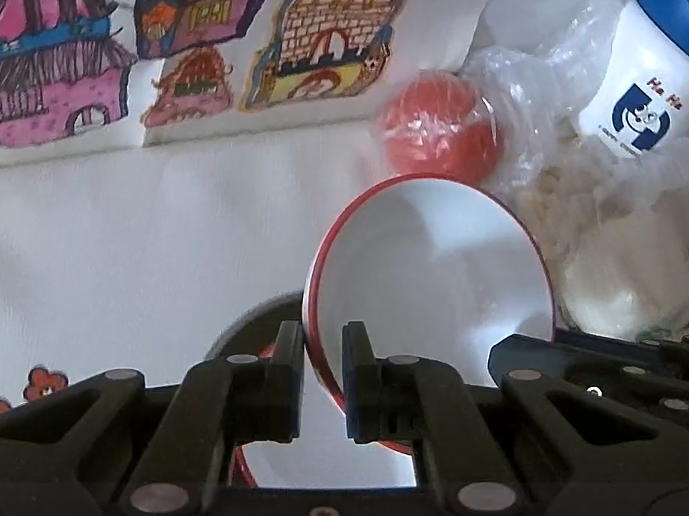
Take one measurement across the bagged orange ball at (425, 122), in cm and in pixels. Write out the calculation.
Actual size ≈ 6.8 cm
Endpoints: (379, 115), (500, 135)
Size in the image = sqrt((500 - 379)^2 + (135 - 115)^2) = 123 px
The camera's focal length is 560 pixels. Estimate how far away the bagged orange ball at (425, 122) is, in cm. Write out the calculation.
Depth = focal length * actual size / size in the image = 560 * 6.8 / 123 = 31.0 cm
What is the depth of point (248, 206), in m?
0.296
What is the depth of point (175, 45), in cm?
23.9
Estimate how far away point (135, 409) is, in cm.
9.0
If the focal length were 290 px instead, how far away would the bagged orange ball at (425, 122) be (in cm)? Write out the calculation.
Depth = focal length * actual size / size in the image = 290 * 6.8 / 123 = 16.0 cm
